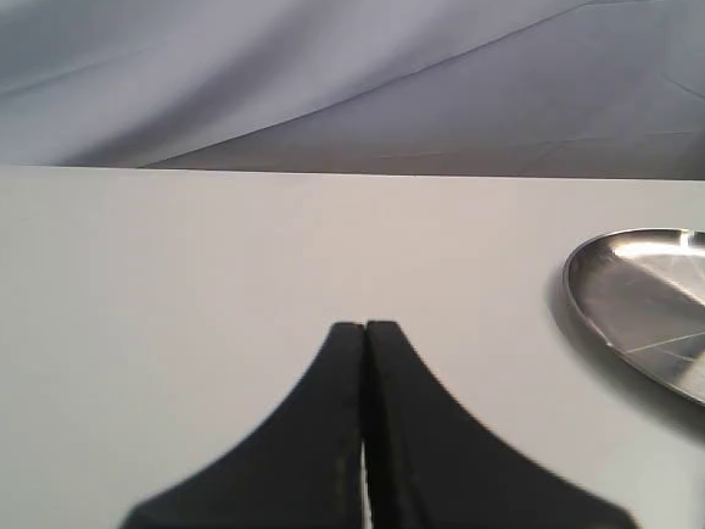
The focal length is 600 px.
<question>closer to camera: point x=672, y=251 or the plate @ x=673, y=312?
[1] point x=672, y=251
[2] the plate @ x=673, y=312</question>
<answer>2</answer>
